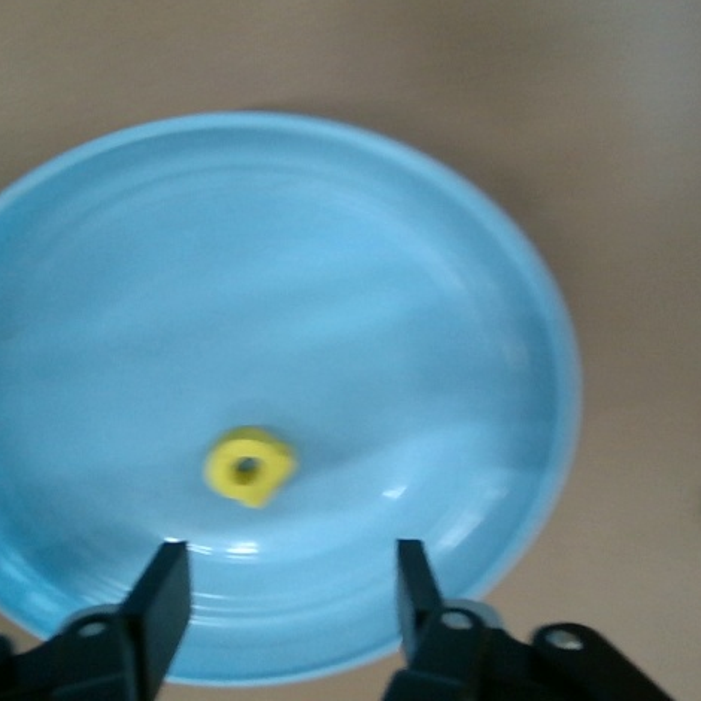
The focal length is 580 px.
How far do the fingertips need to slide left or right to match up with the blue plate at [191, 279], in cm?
3.0 cm left

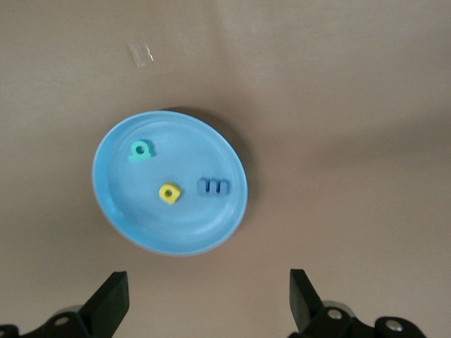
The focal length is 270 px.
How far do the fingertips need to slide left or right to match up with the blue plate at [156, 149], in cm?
8.1 cm left

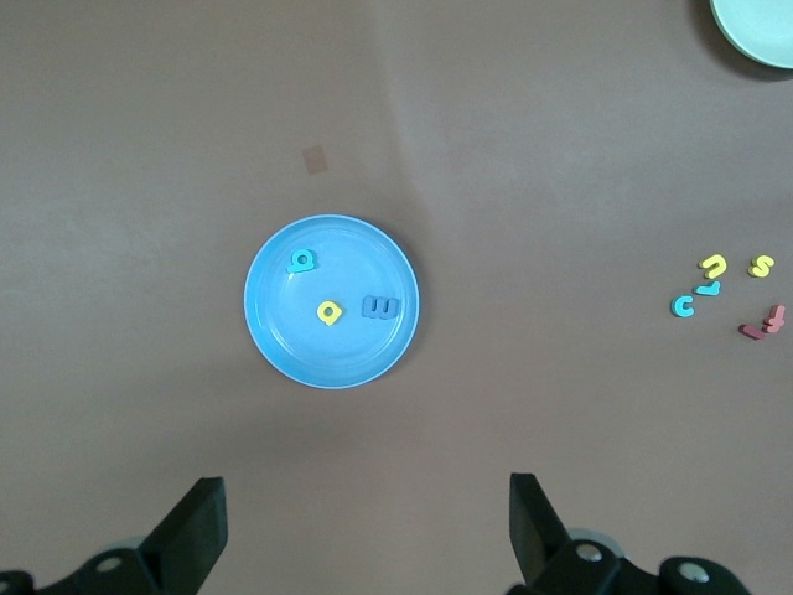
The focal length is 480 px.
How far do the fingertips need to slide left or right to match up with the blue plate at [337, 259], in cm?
6.3 cm left

